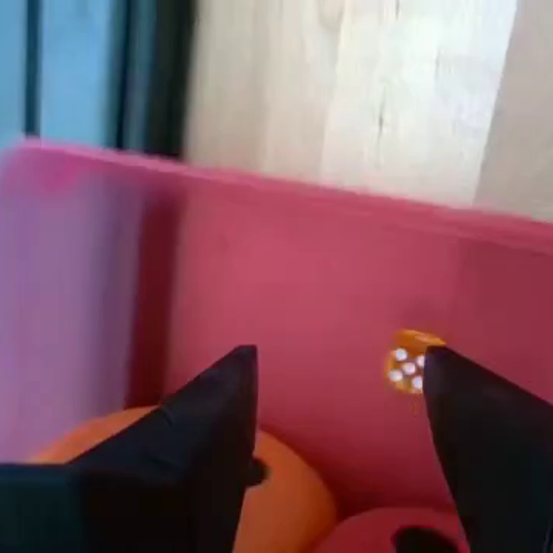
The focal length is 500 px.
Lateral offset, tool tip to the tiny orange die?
Right 25mm.

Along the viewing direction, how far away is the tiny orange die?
149mm.

